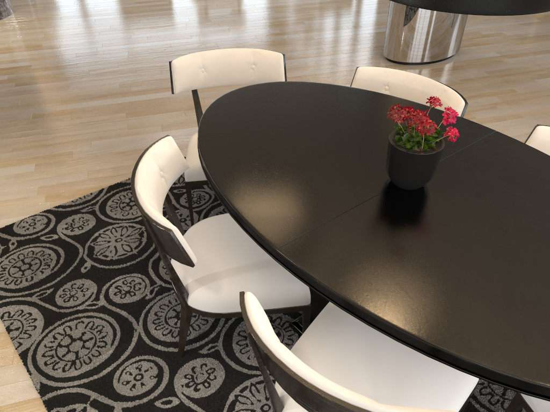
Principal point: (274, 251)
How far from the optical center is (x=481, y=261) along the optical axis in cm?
141

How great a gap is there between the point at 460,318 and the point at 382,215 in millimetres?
461

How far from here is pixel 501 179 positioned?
5.69 feet

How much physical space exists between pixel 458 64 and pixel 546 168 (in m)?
3.25

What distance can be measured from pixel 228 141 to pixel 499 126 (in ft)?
8.56

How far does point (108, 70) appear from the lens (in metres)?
4.49

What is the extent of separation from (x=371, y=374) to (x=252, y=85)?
1.54 m

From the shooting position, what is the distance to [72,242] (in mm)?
2629

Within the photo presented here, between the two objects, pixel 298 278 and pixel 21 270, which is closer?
pixel 298 278

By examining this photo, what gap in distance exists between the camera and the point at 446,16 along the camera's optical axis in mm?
4295

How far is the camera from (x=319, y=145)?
1.92 metres

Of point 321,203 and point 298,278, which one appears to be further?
point 321,203

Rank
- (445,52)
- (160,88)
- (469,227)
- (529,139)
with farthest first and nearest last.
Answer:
(445,52)
(160,88)
(529,139)
(469,227)

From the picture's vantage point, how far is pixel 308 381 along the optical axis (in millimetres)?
1081

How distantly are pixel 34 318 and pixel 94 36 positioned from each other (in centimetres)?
408

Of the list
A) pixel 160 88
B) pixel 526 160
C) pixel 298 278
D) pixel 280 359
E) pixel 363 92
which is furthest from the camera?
pixel 160 88

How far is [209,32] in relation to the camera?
528cm

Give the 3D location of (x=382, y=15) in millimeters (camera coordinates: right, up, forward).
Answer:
(1299, 2845, 5721)

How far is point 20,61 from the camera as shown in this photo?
15.3 ft

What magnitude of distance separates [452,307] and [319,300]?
75 cm

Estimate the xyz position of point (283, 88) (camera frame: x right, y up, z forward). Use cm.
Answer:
(4, 80, 233)

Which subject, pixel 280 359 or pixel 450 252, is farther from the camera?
pixel 450 252

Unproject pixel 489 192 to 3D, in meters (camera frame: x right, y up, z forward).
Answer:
(0.76, 0.21, 1.68)
